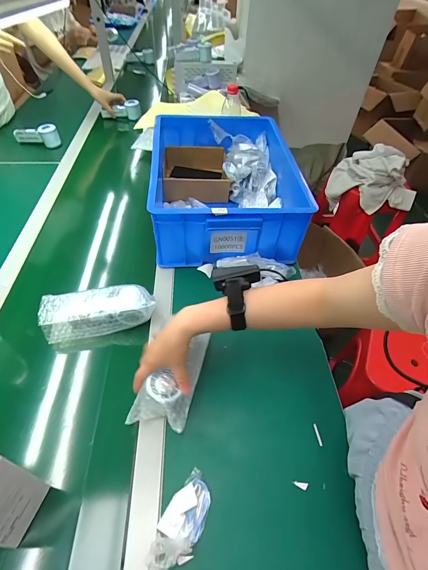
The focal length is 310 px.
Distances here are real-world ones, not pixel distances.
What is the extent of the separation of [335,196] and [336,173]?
0.321ft

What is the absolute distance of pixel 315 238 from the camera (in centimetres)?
133.9

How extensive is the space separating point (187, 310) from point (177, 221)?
239 mm

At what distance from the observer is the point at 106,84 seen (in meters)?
1.50

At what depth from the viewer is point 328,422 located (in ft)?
1.67

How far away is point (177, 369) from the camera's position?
0.46 meters

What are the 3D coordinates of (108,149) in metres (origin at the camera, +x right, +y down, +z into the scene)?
(-0.456, -0.587, 1.333)

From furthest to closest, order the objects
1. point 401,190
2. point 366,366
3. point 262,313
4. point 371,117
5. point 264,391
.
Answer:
point 371,117
point 401,190
point 366,366
point 264,391
point 262,313

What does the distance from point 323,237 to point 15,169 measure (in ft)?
3.88

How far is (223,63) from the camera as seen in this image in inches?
47.94

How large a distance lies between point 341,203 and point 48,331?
1.28m

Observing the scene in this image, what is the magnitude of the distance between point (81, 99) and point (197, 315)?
3.776ft

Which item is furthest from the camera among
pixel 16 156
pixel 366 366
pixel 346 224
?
pixel 346 224

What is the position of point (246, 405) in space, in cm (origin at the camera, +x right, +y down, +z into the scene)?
(5.7, 20.7, 53.3)

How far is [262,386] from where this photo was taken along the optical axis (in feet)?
1.79

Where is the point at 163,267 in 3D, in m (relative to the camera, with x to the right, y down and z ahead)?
(-0.119, -0.041, 0.723)

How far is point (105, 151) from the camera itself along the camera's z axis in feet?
4.39

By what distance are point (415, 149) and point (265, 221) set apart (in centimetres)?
186.8

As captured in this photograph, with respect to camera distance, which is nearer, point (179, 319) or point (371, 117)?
point (179, 319)

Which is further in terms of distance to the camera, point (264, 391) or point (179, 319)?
point (264, 391)

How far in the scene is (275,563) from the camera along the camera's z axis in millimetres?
422

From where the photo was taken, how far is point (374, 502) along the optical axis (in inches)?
14.03

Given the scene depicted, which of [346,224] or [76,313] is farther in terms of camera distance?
[346,224]
